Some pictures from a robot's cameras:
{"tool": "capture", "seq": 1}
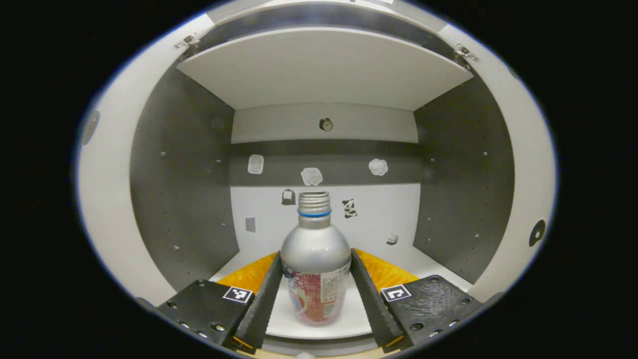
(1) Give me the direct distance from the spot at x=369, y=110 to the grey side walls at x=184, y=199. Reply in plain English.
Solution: Close to 43.6 centimeters.
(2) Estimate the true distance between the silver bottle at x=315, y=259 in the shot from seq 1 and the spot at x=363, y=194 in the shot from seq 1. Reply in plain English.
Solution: Somewhere around 27.2 centimeters.
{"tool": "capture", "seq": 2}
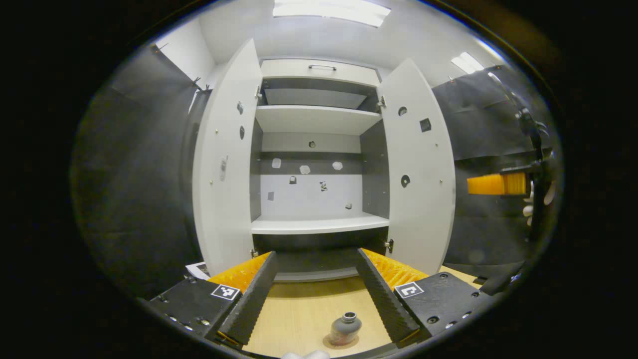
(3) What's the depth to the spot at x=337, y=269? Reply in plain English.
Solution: 48.6 centimeters or so.
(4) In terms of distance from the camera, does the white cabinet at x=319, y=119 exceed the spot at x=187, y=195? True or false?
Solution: False.
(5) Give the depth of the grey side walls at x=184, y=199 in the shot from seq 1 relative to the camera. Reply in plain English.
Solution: The depth is 17.8 centimeters.
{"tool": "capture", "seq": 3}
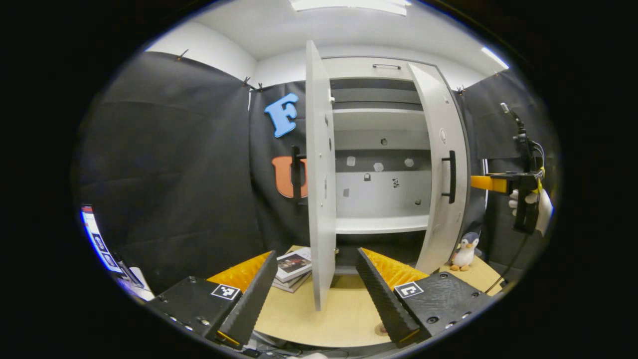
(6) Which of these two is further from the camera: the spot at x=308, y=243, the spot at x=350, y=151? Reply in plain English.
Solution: I'd go with the spot at x=308, y=243.
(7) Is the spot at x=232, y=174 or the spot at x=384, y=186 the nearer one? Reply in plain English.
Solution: The spot at x=384, y=186 sits closer.
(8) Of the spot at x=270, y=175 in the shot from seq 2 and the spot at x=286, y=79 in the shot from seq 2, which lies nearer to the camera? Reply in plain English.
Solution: The nearer one is the spot at x=286, y=79 in the shot from seq 2.
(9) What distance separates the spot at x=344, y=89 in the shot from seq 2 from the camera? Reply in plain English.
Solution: 55.9 centimeters from the camera.
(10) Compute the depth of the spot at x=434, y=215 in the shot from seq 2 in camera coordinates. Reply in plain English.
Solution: Looks like 29.8 centimeters.
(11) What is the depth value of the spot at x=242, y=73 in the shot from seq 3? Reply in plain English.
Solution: Roughly 100.9 centimeters from the viewpoint.
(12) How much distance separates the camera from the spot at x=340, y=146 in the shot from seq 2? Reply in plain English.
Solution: 75.1 centimeters or so.
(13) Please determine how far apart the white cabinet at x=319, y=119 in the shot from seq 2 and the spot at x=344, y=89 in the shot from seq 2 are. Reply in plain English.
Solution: Somewhere around 19.8 centimeters.
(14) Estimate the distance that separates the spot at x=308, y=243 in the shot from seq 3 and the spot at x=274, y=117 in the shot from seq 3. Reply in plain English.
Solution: Just about 101.5 centimeters.
